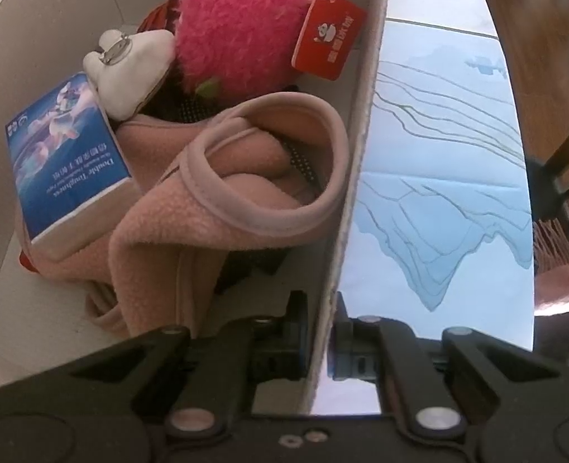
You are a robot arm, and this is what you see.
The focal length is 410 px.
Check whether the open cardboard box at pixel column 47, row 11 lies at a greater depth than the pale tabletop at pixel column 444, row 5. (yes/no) no
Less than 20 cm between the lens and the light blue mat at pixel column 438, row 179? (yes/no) no
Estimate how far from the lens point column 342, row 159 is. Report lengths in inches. 5.3 in
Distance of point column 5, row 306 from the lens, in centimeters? 22.1 cm
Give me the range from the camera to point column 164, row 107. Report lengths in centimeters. 21.2 cm
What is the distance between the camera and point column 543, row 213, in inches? 23.0 in
